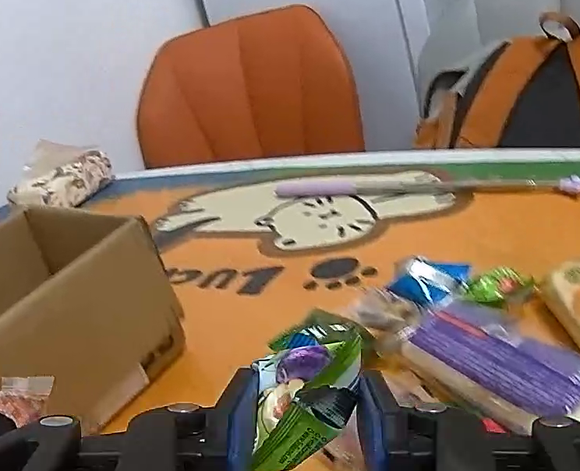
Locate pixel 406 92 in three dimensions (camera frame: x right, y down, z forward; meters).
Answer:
(0.250, -0.310, 1.215)

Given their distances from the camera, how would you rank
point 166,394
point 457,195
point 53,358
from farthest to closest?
point 457,195 → point 166,394 → point 53,358

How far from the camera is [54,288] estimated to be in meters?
0.299

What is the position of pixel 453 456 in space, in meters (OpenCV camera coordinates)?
(0.025, 0.033, 0.081)

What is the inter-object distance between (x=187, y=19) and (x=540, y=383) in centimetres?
129.7

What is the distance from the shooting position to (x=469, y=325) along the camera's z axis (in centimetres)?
28.9

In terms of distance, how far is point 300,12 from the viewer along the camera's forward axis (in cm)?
118.0

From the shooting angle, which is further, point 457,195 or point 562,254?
point 457,195

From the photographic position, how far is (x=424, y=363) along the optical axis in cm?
29.0

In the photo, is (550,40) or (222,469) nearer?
(222,469)

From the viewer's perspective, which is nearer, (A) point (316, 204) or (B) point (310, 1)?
(A) point (316, 204)

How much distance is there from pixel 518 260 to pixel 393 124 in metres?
0.920

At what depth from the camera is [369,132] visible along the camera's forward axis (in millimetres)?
1296

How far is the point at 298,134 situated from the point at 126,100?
0.378 metres

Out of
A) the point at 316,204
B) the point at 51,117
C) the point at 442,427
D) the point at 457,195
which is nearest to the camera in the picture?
the point at 442,427

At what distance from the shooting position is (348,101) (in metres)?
1.138

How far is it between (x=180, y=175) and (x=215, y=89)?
521 millimetres

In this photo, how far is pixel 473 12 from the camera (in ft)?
3.036

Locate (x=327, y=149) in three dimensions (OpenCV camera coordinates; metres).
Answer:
(0.076, -0.177, 1.192)

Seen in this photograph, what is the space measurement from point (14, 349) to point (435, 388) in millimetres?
221

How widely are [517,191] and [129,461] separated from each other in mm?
460

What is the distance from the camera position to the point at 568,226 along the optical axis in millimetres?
403

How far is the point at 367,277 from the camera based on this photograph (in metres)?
0.418
